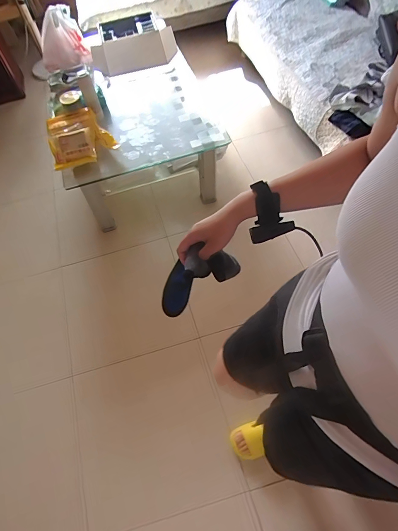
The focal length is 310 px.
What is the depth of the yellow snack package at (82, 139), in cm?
147.4
